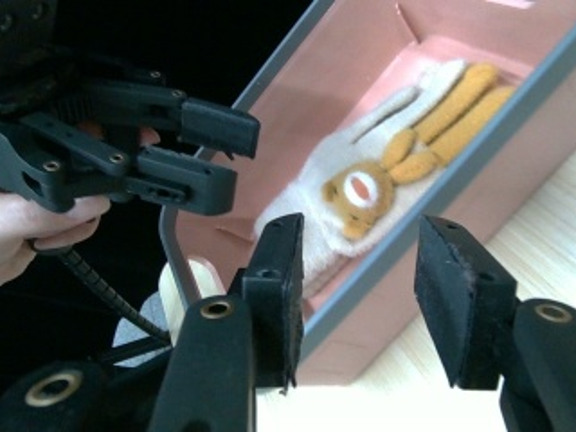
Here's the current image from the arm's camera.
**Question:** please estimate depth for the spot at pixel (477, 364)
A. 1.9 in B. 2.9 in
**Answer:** B

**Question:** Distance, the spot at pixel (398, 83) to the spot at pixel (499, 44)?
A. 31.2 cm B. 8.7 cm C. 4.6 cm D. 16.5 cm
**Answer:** B

